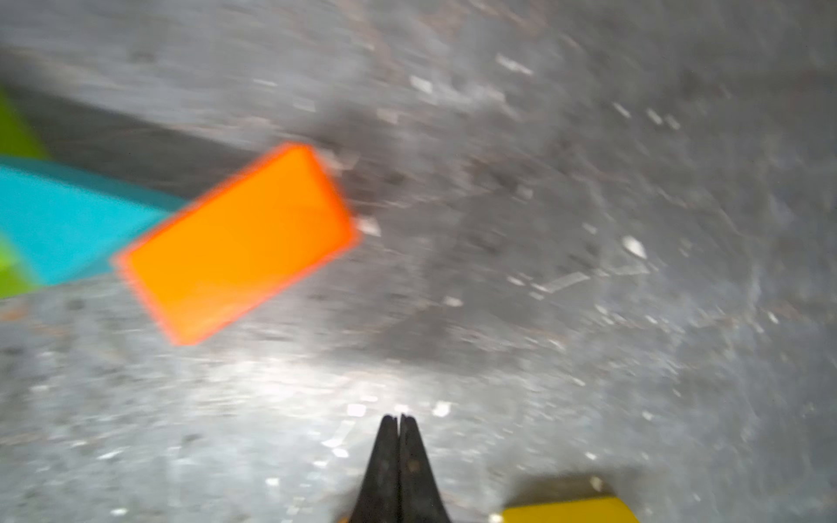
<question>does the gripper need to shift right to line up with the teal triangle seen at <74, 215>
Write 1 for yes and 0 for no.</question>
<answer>0</answer>
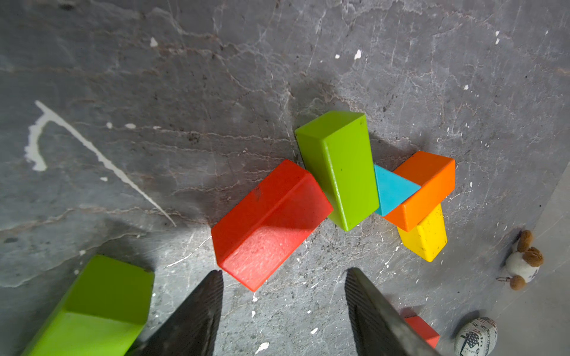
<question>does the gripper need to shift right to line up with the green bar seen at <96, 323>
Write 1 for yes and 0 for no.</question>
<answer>0</answer>
